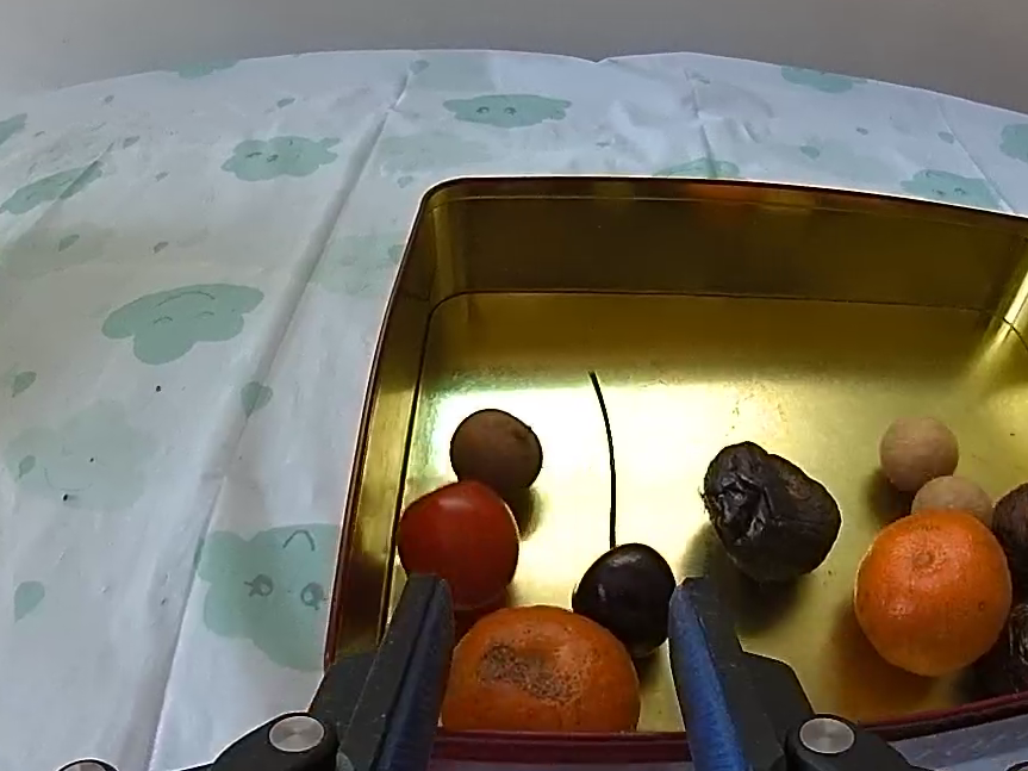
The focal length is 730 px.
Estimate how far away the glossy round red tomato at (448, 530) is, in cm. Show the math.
Physical span ≈ 3.0 cm
Endpoints: (412, 503), (512, 577)
Span in pixels = √((512 − 412)² + (577 − 503)²) = 124 px
Distance from the camera = focal length × physical span / span in pixels = 730 × 3.0 / 124 = 17.7 cm
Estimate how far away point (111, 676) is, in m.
0.16
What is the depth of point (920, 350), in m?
0.25
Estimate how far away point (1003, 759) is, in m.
0.15
